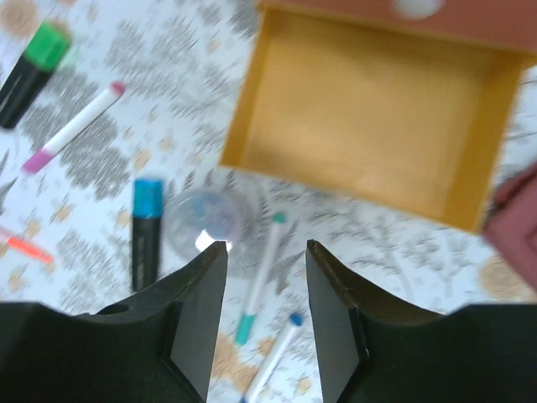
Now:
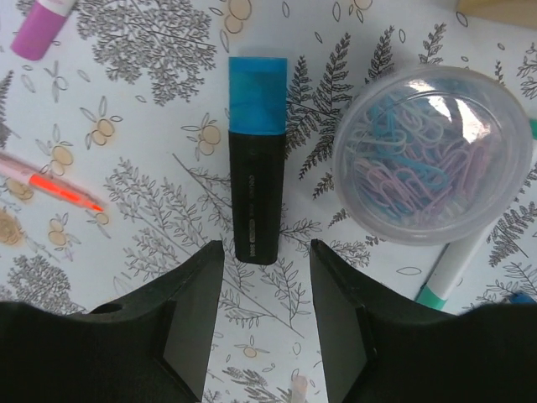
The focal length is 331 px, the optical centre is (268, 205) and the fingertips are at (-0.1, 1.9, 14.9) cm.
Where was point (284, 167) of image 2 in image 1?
[159, 234]
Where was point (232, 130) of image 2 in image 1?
[134, 215]
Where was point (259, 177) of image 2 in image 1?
[145, 239]
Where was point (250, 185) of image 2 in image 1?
[141, 243]
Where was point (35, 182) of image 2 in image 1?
[11, 242]
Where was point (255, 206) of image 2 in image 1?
[144, 255]
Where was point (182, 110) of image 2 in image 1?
[109, 204]
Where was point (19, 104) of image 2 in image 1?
[14, 197]
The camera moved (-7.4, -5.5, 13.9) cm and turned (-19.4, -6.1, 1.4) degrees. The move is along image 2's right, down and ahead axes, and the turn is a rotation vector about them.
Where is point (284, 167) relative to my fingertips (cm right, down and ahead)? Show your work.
In image 1: (159, 234)
Lens distortion: small
Corrected for the turn = (159, 234) rotated by (19.4, 6.1, -1.4) degrees = (194, 123)
Disparity in x = 194 − 284 = -90 px
Pixels from centre = 194 − 268 = -74 px
Depth = (focal length × move right − pixels from centre × move ahead) / disparity = (331 × (-7.4) − (-74) × 13.9) / (-90) = (-2449.4 − (-1028.6)) / (-90) = -1420.8 / (-90) = 15.8 cm
Right of the camera = (x − centre x) × depth / focal length = (284 − 268) × 15.8 / 331 = 0.8 cm
Down from the camera = (y − centre y) × depth / focal length = (167 − 205) × 15.8 / 331 = -1.8 cm
From the fingertips = (right, down, depth) − fingertips = (0.8, -1.8, 15.8) − (-0.1, 1.9, 14.9) = (0.9, -3.7, 0.9) cm
Is that point where the fingertips would close? no
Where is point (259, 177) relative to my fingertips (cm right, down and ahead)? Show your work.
In image 1: (145, 239)
Lens distortion: small
Corrected for the turn = (145, 239) rotated by (19.4, 6.1, -1.4) degrees = (181, 129)
Disparity in x = 181 − 259 = -78 px
Pixels from centre = 181 − 268 = -87 px
Depth = (focal length × move right − pixels from centre × move ahead) / disparity = (331 × (-7.4) − (-87) × 13.9) / (-78) = (-2449.4 − (-1209.3)) / (-78) = -1240.1 / (-78) = 15.9 cm
Right of the camera = (x − centre x) × depth / focal length = (259 − 268) × 15.9 / 331 = -0.4 cm
Down from the camera = (y − centre y) × depth / focal length = (177 − 205) × 15.9 / 331 = -1.3 cm
From the fingertips = (right, down, depth) − fingertips = (-0.4, -1.3, 15.9) − (-0.1, 1.9, 14.9) = (-0.3, -3.2, 1.0) cm
Is that point where the fingertips would close? no
